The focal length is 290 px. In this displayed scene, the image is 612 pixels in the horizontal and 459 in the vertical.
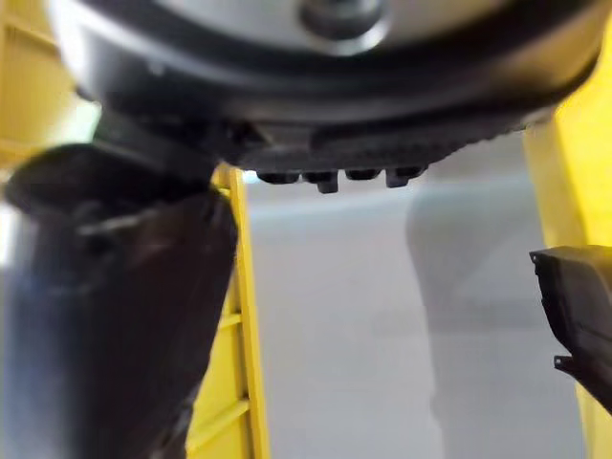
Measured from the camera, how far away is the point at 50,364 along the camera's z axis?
3.7 centimetres

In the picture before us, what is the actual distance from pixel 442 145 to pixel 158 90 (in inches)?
1.88

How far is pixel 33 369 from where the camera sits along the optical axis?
37 millimetres

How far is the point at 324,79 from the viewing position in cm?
4.1

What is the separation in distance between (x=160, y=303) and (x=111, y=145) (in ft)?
0.08

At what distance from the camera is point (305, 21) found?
0.04m

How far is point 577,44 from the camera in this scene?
1.75 inches

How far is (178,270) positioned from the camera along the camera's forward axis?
0.151 ft

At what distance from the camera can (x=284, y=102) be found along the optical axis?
0.04m

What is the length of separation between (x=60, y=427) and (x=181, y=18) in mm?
56

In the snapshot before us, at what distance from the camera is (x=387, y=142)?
0.05 metres

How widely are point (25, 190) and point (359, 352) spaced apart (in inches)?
29.01

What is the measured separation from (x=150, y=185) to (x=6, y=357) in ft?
0.10

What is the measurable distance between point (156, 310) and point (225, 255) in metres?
0.01

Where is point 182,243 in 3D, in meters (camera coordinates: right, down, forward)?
(-0.021, 0.001, 0.046)

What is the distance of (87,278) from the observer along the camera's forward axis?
0.124 ft

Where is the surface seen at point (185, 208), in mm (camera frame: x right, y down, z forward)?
(-20, -4, 45)

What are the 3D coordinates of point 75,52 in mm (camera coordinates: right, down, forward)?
(-31, -24, 37)
